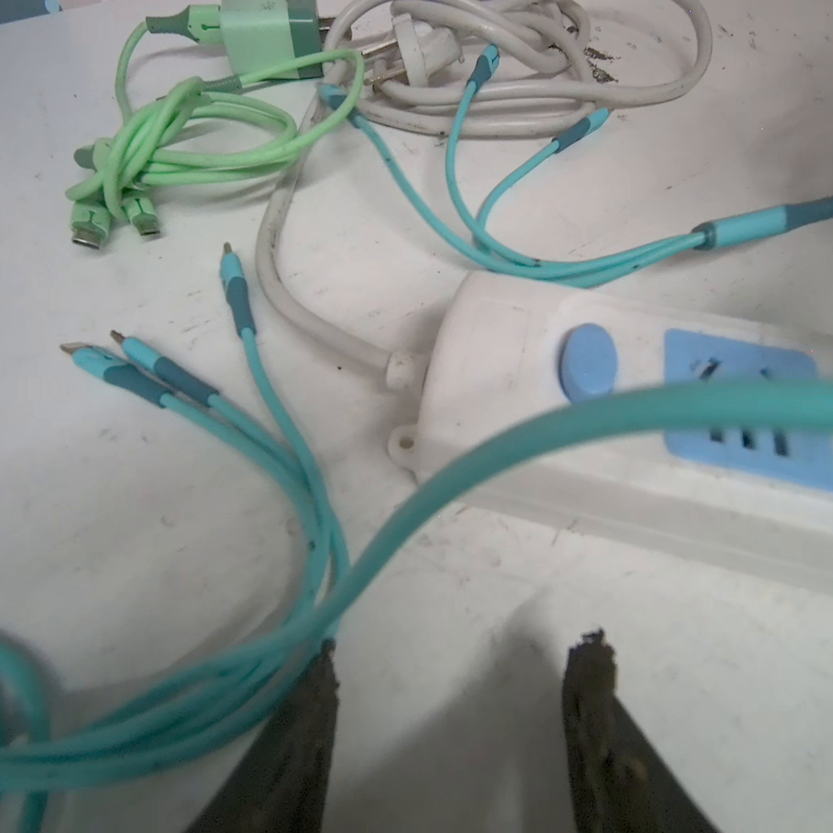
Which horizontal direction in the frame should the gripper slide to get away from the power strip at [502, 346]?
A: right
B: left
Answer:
B: left
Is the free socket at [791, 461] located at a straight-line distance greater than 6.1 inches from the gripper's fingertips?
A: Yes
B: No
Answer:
B: No
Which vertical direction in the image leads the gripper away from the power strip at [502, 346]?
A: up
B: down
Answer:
B: down
